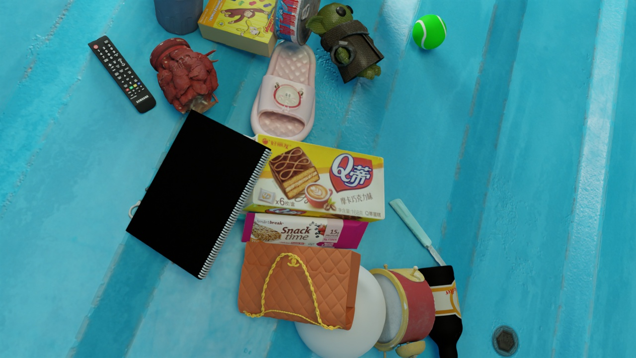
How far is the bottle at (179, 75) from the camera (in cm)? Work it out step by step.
Edge pixels: (182, 38), (182, 113)
Physical span ≈ 12.0 cm
Span in pixels = 113 − 38 = 75 px
Focal length ≈ 460 px
Depth = focal length × physical span ÷ span in pixels = 460 × 12.0 ÷ 75 = 73.6 cm
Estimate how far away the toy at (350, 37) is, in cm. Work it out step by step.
Edge pixels: (323, 6), (372, 79)
Physical span ≈ 15.6 cm
Span in pixels = √((372 − 323)² + (79 − 6)²) = 88 px
Depth = focal length × physical span ÷ span in pixels = 460 × 15.6 ÷ 88 = 81.5 cm
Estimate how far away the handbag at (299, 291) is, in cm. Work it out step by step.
Edge pixels: (240, 279), (356, 291)
Physical span ≈ 17.0 cm
Span in pixels = √((356 − 240)² + (291 − 279)²) = 117 px
Depth = focal length × physical span ÷ span in pixels = 460 × 17.0 ÷ 117 = 66.8 cm
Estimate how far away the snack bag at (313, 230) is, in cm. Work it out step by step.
Edge pixels: (244, 226), (362, 234)
Physical span ≈ 19.1 cm
Span in pixels = √((362 − 244)² + (234 − 226)²) = 118 px
Depth = focal length × physical span ÷ span in pixels = 460 × 19.1 ÷ 118 = 74.5 cm
